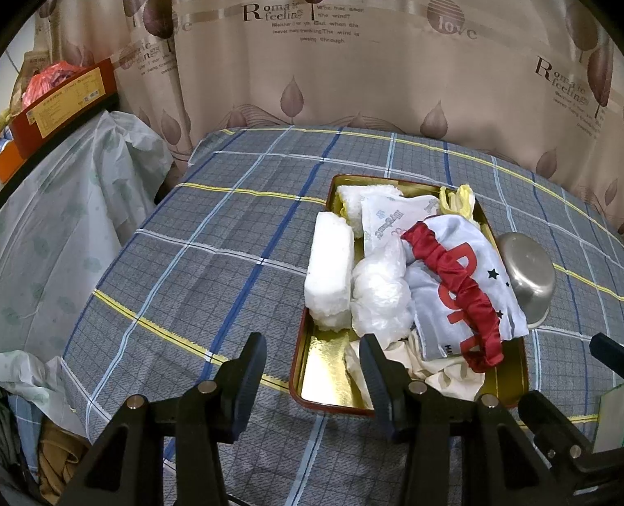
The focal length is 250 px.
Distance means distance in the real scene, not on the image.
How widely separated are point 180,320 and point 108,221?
1.809 ft

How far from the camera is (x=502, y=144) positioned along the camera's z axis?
0.362 meters

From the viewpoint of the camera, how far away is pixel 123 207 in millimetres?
590

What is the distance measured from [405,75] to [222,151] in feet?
1.211

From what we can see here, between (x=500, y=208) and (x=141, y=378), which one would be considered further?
(x=500, y=208)

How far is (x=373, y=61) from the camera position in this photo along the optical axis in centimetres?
34.1

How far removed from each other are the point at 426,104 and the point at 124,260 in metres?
0.547

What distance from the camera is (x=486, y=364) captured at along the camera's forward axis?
0.117 m

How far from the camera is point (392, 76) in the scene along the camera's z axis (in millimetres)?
354

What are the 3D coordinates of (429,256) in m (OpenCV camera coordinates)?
(0.086, 0.002, 0.170)

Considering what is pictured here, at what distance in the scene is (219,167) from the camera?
0.396 metres

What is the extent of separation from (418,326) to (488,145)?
0.441 m

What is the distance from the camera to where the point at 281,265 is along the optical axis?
253 mm

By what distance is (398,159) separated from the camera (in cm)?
38.6

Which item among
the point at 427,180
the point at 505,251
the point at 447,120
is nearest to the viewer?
the point at 505,251

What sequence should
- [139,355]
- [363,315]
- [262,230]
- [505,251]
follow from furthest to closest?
[262,230], [505,251], [139,355], [363,315]

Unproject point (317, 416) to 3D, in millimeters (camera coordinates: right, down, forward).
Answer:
(4, 120, 158)

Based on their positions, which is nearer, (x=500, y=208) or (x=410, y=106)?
(x=500, y=208)

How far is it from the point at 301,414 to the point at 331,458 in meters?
0.043

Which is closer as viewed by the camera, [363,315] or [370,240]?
[363,315]

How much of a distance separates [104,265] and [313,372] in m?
0.679

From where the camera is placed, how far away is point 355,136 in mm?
437

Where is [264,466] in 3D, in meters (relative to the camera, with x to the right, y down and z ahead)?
(-0.035, 0.155, 0.132)
